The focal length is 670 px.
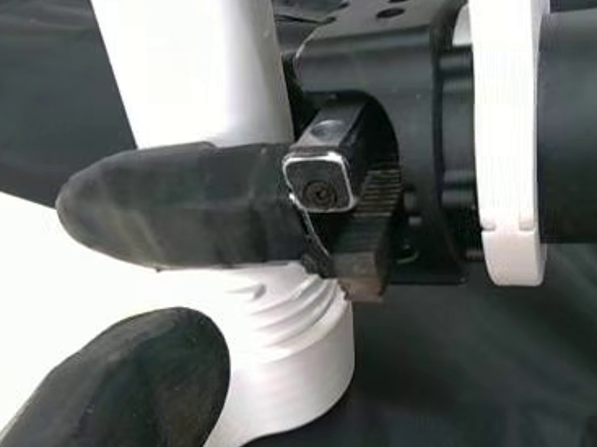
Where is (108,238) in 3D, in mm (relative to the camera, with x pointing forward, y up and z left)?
(152, -4, 42)

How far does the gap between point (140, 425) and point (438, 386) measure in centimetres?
13.4

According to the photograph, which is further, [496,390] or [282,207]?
[496,390]

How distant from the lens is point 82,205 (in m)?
0.152

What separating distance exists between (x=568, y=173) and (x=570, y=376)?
10.1cm

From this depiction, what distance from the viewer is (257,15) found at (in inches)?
5.88

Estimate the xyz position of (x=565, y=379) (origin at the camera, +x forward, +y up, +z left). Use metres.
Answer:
(0.187, -0.046, -0.079)

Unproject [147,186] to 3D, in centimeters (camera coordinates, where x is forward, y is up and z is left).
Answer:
(14.1, 0.7, 3.1)

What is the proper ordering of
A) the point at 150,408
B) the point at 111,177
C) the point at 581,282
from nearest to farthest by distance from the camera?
the point at 150,408 < the point at 111,177 < the point at 581,282

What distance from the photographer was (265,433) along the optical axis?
18.6cm

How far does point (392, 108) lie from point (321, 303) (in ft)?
0.236

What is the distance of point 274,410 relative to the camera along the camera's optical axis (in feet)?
0.602

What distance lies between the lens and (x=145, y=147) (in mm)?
161

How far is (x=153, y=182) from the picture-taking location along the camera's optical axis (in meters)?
0.140

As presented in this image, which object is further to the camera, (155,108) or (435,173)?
(155,108)

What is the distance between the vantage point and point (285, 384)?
181 millimetres

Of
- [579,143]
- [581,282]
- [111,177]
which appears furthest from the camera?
[581,282]

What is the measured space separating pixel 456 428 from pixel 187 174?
0.337 ft

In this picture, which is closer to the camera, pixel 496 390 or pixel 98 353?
pixel 98 353

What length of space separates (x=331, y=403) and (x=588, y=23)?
0.123 meters

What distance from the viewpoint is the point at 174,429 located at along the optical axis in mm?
82

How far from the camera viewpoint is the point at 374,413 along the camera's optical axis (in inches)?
7.36

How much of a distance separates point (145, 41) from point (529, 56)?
3.34 inches
